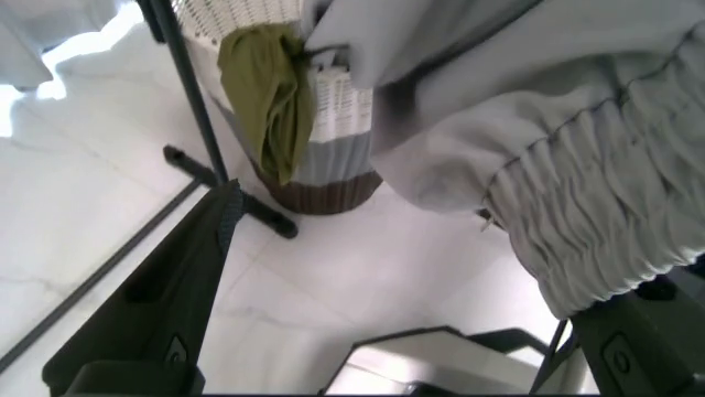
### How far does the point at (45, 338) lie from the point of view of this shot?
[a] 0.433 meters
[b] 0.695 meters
b

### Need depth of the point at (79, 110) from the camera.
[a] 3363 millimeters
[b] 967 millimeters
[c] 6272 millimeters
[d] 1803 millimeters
b

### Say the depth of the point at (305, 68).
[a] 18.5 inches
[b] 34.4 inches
a

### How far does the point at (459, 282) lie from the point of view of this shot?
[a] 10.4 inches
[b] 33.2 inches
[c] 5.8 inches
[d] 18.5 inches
b

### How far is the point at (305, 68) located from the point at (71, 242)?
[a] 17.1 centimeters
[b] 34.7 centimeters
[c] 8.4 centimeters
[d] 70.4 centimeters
d

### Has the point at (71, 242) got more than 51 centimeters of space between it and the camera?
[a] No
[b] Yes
b

